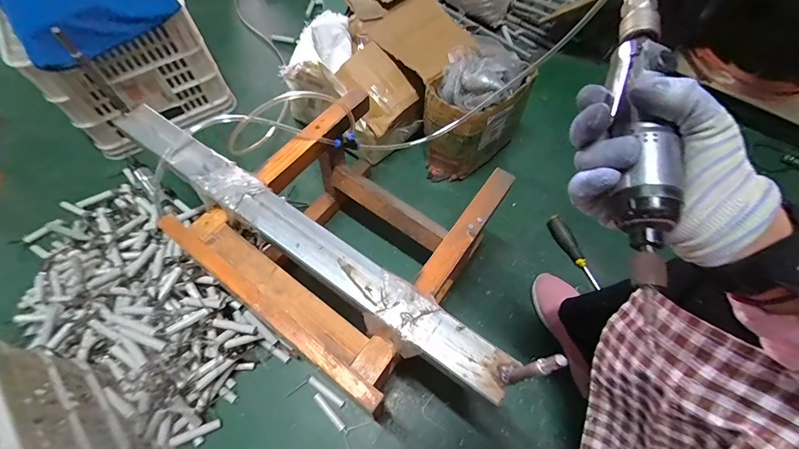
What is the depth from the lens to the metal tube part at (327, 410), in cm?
65.8
